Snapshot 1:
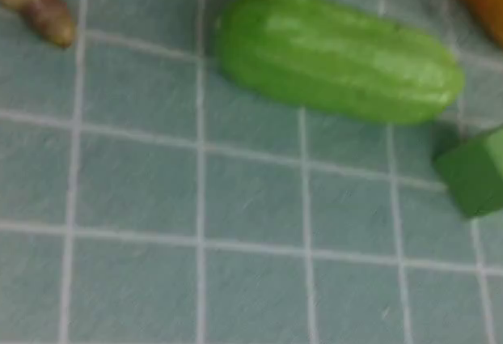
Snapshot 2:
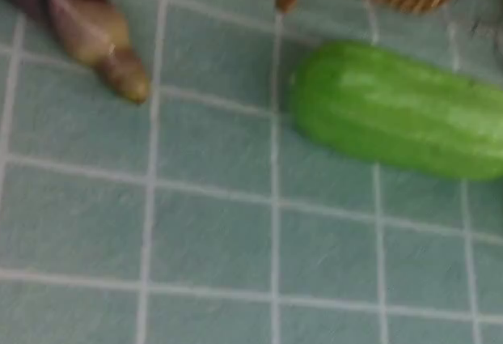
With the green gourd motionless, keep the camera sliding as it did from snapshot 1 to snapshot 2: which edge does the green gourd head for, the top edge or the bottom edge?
the bottom edge
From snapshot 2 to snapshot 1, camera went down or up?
down
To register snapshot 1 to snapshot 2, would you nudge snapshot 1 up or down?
down
